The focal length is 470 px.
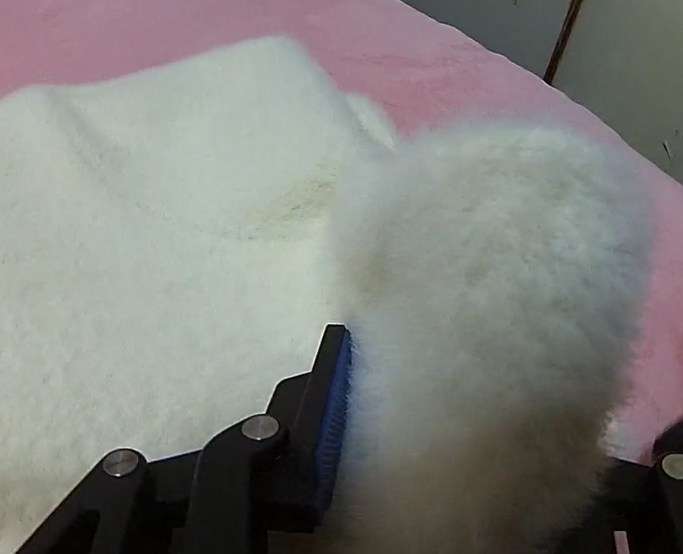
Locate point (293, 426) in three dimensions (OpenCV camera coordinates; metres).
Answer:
(-0.010, 0.029, 0.087)

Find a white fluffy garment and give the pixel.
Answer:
[43,259]

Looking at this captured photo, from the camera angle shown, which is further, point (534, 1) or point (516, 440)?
point (534, 1)

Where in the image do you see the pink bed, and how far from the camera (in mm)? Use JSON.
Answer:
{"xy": [156, 16], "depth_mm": 390}

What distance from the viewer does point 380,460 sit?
0.285 feet

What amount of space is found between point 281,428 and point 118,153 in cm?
13.5

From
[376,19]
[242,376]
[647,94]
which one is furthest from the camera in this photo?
[647,94]

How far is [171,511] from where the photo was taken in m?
0.07

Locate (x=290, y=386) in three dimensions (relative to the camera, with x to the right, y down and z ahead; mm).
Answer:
(-11, 24, 99)

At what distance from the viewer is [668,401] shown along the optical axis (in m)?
0.16

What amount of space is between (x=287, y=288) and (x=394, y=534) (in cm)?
8.2

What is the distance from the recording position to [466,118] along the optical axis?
29.2 cm

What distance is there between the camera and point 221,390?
123 mm

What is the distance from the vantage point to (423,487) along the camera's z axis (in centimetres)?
7.9

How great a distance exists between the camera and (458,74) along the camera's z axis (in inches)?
13.45

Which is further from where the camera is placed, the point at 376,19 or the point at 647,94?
the point at 647,94

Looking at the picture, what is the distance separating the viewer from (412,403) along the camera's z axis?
0.294 feet

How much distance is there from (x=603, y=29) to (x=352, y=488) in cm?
107.2

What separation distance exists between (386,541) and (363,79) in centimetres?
31.1
